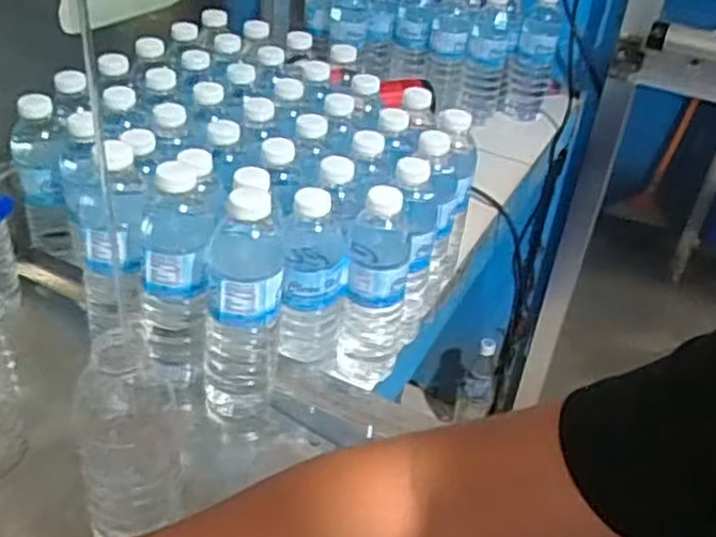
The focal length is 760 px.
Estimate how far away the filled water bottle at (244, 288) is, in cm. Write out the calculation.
Edge pixels: (248, 186), (237, 420)
Actual size ≈ 19.3 cm
Size in pixels = √((248 − 237)² + (420 − 186)²) = 234 px
Depth = focal length × actual size ÷ size in pixels = 760 × 19.3 ÷ 234 = 62.7 cm
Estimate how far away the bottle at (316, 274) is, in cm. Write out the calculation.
Edge pixels: (320, 188), (310, 363)
Actual size ≈ 16.1 cm
Size in pixels = √((320 − 310)² + (363 − 188)²) = 175 px
Depth = focal length × actual size ÷ size in pixels = 760 × 16.1 ÷ 175 = 69.9 cm
